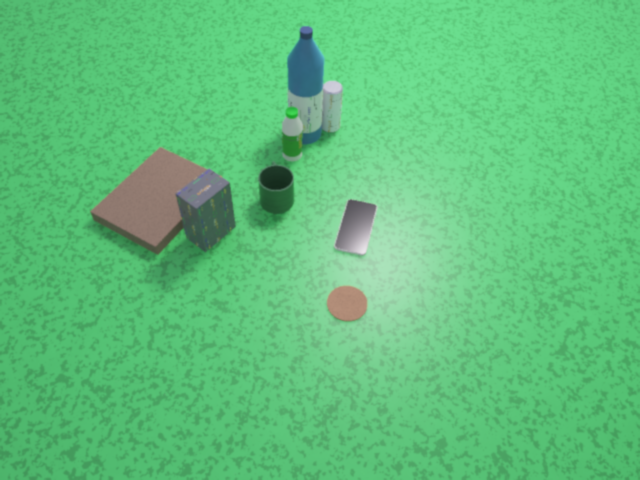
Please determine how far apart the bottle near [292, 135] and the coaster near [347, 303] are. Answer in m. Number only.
0.45
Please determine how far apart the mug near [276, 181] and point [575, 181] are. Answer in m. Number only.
0.76
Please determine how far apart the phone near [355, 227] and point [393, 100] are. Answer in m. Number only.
0.48
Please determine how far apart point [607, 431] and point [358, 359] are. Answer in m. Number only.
0.49
